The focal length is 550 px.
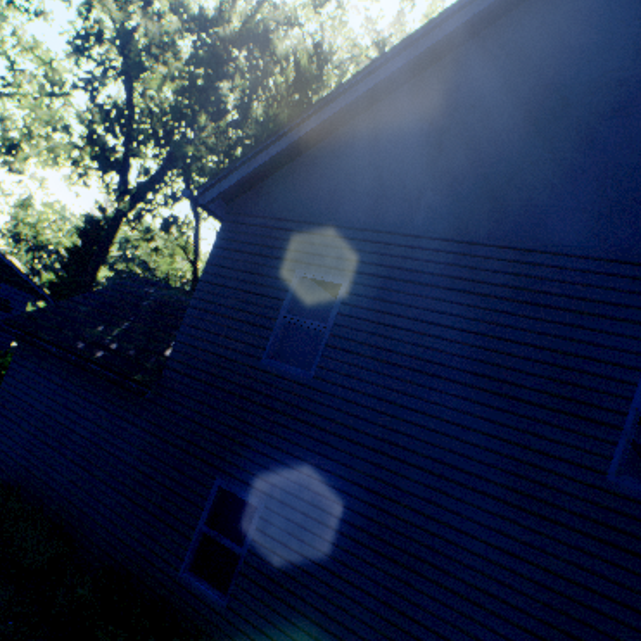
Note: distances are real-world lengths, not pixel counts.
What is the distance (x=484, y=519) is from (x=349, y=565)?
183cm

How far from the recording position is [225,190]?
382 inches

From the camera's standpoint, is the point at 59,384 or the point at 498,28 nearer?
the point at 498,28

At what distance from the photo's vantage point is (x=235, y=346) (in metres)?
9.06

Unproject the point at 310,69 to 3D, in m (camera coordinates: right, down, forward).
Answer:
(-0.46, -10.51, 24.67)

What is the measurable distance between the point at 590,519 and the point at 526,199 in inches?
156

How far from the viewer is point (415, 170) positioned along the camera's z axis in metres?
8.37

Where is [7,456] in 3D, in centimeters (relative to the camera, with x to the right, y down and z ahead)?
(-668, 294, 1142)

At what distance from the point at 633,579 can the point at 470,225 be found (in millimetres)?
4562

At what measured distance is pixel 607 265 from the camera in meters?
6.50

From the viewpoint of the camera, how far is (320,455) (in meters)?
7.55

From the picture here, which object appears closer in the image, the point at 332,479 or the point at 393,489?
the point at 393,489

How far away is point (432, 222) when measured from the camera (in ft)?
25.9

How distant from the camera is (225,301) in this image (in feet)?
31.2

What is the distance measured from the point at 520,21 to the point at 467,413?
5.63 meters

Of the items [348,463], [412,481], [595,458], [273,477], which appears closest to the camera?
[595,458]

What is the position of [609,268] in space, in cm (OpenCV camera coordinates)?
(329, -56, 647)

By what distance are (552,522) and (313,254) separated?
5.10m

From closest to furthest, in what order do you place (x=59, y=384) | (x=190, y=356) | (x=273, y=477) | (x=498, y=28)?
(x=273, y=477), (x=498, y=28), (x=190, y=356), (x=59, y=384)

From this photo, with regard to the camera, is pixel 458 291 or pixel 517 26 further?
pixel 517 26

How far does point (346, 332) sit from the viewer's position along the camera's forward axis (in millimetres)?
8026

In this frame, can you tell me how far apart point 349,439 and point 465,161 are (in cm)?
417

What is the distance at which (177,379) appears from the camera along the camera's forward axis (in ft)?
31.2
